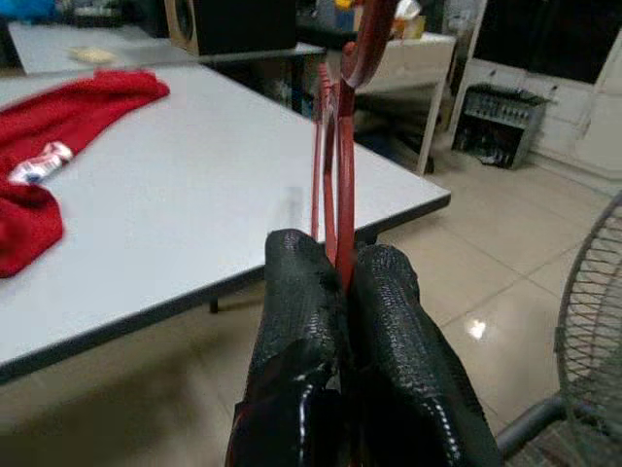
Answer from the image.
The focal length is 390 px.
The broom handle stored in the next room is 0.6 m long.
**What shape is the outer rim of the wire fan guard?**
Round

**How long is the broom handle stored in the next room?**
The broom handle is 0.6 m long.

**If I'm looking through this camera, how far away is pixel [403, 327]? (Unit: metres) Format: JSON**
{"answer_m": 0.063}

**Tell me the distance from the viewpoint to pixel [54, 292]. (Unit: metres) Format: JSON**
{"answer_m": 0.251}

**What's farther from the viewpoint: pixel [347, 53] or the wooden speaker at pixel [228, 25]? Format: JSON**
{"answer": "wooden speaker at pixel [228, 25]"}

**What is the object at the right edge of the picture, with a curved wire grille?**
A fan

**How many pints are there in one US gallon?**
There are 8 pints in one US gallon.

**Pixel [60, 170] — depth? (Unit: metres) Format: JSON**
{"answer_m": 0.386}

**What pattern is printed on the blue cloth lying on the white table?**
The cloth is red and plain

